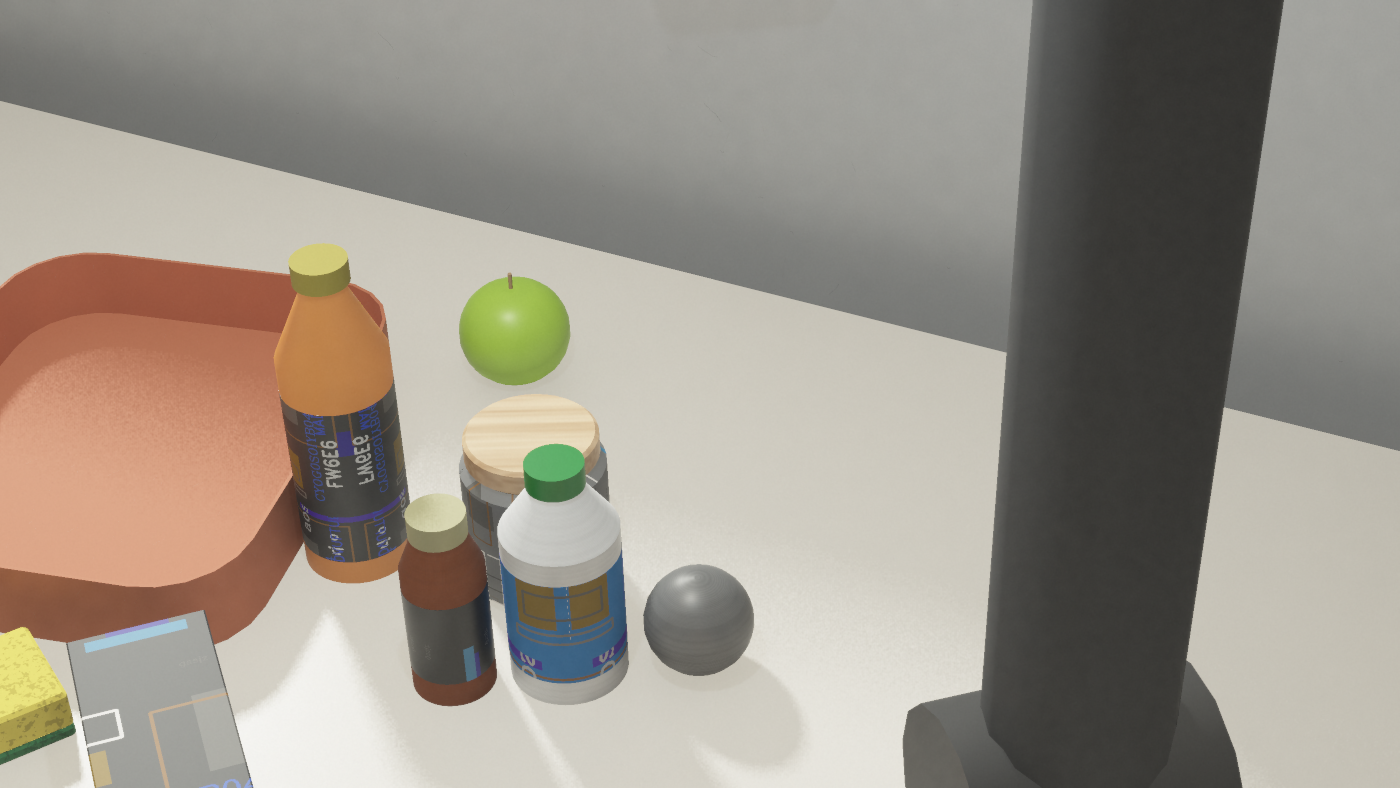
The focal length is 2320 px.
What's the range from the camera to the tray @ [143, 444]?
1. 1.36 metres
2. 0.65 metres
1
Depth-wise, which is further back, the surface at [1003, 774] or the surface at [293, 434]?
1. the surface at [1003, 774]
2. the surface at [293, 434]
2
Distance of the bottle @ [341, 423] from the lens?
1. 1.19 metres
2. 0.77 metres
1
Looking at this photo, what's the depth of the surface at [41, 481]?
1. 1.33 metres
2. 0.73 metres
1
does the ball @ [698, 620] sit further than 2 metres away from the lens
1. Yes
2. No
2
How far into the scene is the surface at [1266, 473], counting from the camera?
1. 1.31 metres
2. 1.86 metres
1
